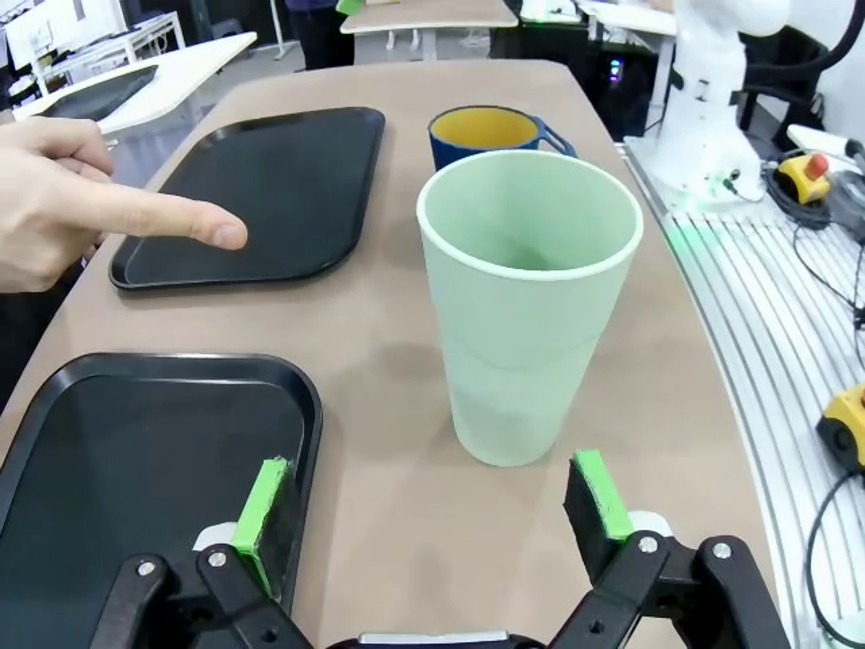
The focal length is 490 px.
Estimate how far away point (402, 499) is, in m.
0.270
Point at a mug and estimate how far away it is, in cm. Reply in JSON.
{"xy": [491, 131], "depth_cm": 35.1}
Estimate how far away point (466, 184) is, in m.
0.206
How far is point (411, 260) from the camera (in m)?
0.407
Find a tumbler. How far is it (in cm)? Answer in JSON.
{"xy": [527, 304], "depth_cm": 16.1}
